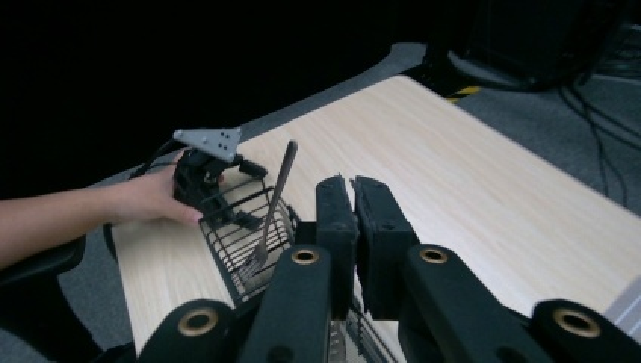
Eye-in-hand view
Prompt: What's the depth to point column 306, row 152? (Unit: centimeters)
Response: That's 55.3 centimeters.

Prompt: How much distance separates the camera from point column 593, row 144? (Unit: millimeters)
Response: Close to 1323 millimeters.

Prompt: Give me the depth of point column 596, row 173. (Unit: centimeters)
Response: I'd estimate 122.7 centimeters.

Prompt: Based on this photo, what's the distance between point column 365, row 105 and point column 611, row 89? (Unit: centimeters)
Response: Best guess: 158.6 centimeters.

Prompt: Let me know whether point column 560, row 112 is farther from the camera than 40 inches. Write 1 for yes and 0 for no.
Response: 1

